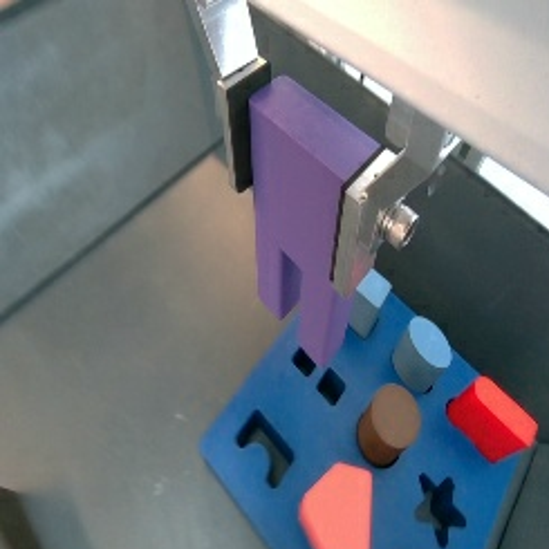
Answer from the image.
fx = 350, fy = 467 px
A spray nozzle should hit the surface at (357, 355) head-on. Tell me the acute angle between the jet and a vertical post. 1°.
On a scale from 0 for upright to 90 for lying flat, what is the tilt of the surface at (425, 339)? 89°.
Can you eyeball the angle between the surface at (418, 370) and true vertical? 0°.
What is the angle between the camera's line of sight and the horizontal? 57°.
